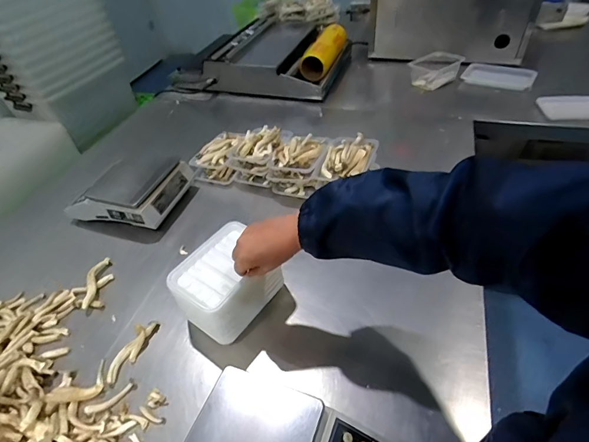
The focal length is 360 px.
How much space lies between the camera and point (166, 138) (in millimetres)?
1398

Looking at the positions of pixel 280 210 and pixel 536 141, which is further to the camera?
pixel 536 141

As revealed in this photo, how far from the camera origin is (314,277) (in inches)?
27.01

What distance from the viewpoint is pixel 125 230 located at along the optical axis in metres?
0.82

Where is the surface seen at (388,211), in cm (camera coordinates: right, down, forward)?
(10.4, -1.0, 40.0)

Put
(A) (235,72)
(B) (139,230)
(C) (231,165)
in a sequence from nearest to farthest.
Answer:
(B) (139,230) < (C) (231,165) < (A) (235,72)

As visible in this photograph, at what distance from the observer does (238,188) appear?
0.91 metres

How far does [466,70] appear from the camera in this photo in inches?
49.67

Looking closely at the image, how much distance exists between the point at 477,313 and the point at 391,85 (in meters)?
0.98

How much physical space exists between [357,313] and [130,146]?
1.18 meters

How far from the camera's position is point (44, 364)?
0.58m

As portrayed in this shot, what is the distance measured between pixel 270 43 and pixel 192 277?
4.677 ft

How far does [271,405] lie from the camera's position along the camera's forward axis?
1.443ft

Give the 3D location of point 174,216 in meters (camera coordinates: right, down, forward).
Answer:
(-0.282, -0.010, 0.850)

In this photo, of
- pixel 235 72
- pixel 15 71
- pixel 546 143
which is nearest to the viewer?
pixel 546 143

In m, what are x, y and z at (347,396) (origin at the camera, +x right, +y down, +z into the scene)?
(0.077, 0.253, 0.518)

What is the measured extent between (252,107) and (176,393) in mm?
1020

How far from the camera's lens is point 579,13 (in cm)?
143.6

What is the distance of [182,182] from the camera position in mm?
869

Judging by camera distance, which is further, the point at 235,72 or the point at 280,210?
the point at 235,72

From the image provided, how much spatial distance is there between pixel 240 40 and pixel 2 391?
1404 mm

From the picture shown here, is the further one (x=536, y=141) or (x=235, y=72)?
(x=235, y=72)

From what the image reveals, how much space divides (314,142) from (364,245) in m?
0.48
